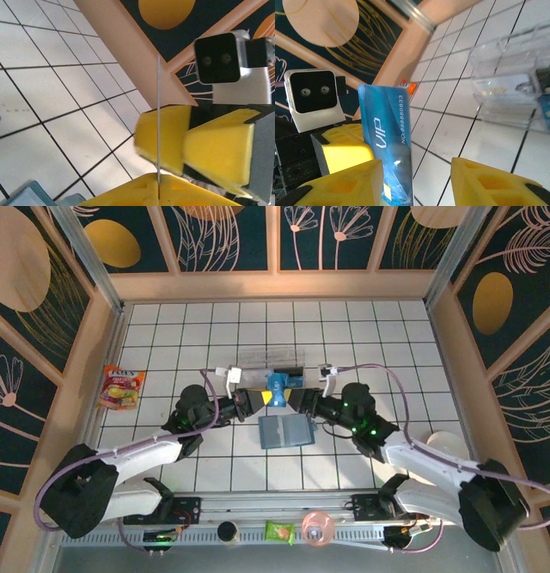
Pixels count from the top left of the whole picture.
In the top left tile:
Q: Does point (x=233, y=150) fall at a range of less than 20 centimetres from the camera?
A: yep
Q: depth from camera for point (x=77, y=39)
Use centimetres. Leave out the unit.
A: 59.9
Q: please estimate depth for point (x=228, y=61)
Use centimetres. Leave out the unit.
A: 18.2
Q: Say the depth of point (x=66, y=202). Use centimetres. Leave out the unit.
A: 29.8
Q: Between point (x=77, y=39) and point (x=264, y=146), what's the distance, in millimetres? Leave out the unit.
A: 556
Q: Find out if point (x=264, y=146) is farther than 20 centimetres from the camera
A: nope
